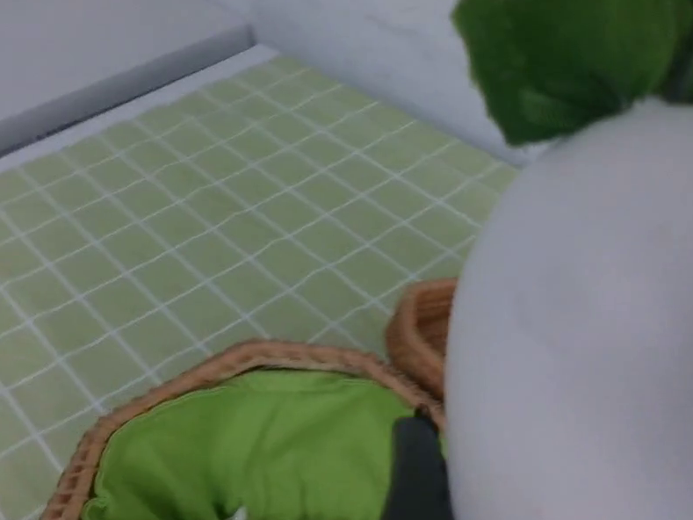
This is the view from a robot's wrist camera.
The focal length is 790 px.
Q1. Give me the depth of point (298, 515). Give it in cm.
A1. 38.3

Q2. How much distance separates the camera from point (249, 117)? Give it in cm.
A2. 73.9

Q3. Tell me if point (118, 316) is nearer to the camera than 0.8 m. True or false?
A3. True.

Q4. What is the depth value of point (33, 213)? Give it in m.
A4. 0.631

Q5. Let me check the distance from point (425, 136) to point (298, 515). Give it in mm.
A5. 409

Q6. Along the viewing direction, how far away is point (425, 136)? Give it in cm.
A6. 70.7

